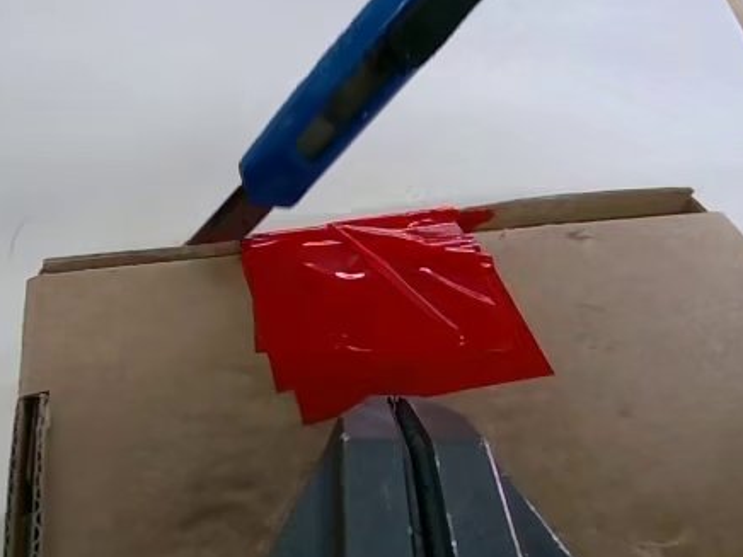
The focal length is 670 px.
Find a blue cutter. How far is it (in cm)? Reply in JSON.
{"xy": [421, 2], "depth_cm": 10.4}
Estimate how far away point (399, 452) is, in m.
0.079
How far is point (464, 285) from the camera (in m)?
0.129
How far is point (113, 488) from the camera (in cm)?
9.9
